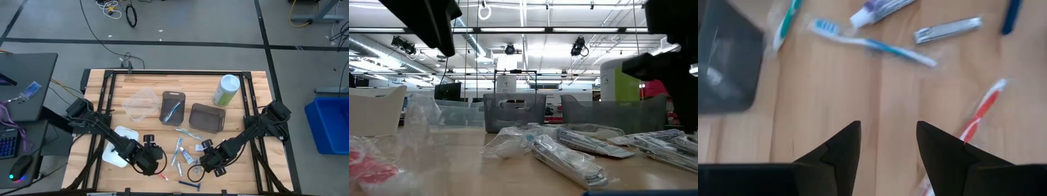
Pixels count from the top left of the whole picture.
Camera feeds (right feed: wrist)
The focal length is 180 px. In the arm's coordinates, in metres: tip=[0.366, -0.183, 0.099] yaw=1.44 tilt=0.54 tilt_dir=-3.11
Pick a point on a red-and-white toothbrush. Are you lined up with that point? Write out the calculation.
Red-and-white toothbrush: at (981, 111)
Where the gripper would land: (891, 131)
Offset right in the image ≈ 0.100 m
Offset up in the image ≈ 0.021 m
Image right, in the arm's axes = (cos(yaw), sin(yaw)) = (cos(1.44), sin(1.44)) = (0.130, 0.991)
Image up, in the arm's axes = (-sin(yaw), cos(yaw)) = (-0.991, 0.130)
Move = offset right × image right + offset up × image up = 0.100 × (0.130, 0.991) + 0.021 × (-0.991, 0.130) = (-0.008, 0.102) m
New position = tip + move = (0.366, -0.183) + (-0.008, 0.102) = (0.358, -0.081) m
Length of the move = √((-0.008)² + 0.102²) = 0.102 m
Lined up (within 0.02 m)? 0.102 ≥ 0.02, so no
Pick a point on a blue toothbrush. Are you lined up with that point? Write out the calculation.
Blue toothbrush: at (872, 44)
Where the gripper would land: (891, 131)
Offset right in the image ≈ -0.020 m
Offset up in the image ≈ 0.102 m
Image right, in the arm's axes = (cos(yaw), sin(yaw)) = (cos(1.44), sin(1.44)) = (0.130, 0.991)
Image up, in the arm's axes = (-sin(yaw), cos(yaw)) = (-0.991, 0.130)
Move = offset right × image right + offset up × image up = -0.020 × (0.130, 0.991) + 0.102 × (-0.991, 0.130) = (-0.104, -0.007) m
New position = tip + move = (0.366, -0.183) + (-0.104, -0.007) = (0.262, -0.190) m
Length of the move = √((-0.104)² + (-0.007)²) = 0.104 m
Lined up (within 0.02 m)? 0.104 ≥ 0.02, so no
